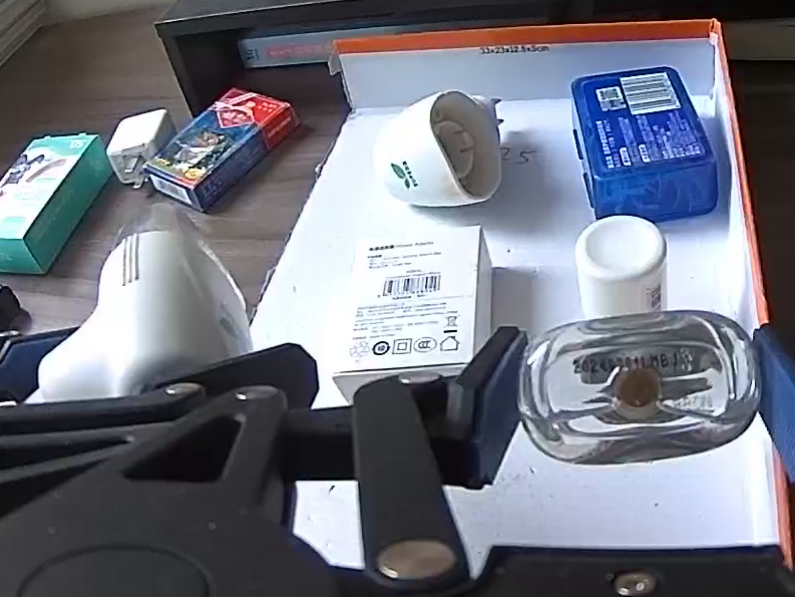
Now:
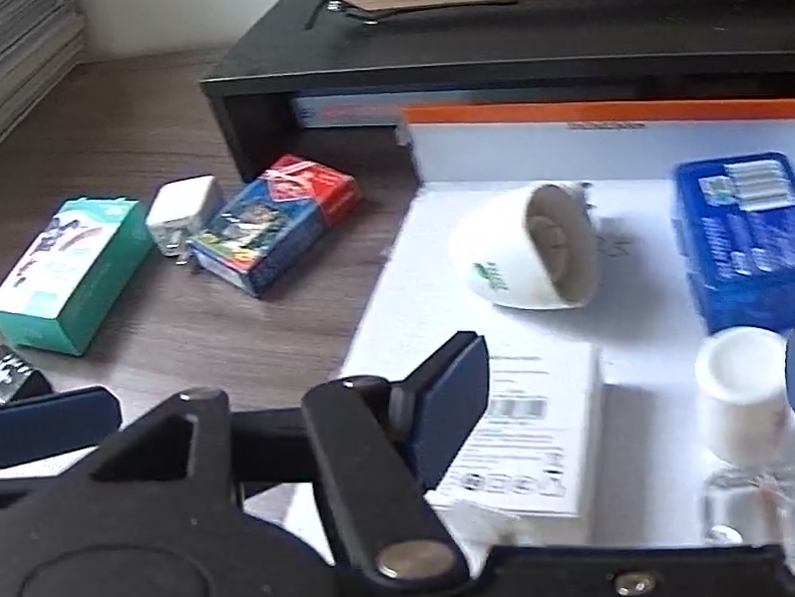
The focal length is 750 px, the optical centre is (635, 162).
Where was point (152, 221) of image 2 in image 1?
[111, 150]
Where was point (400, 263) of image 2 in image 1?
[330, 177]
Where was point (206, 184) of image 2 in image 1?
[159, 116]
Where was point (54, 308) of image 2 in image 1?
[21, 230]
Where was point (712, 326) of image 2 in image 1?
[599, 215]
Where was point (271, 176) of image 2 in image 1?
[218, 106]
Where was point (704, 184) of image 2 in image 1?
[598, 93]
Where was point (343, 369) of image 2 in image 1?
[277, 266]
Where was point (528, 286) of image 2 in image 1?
[437, 184]
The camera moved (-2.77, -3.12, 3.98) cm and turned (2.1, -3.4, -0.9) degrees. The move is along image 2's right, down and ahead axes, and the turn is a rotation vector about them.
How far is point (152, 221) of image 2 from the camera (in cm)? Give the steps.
Same point in image 1: (111, 150)
Lens distortion: too large to triangulate
Depth by eye ≈ 36.6 cm
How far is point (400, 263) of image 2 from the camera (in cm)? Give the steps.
Same point in image 1: (330, 177)
Lens distortion: too large to triangulate
Depth by eye ≈ 36.6 cm
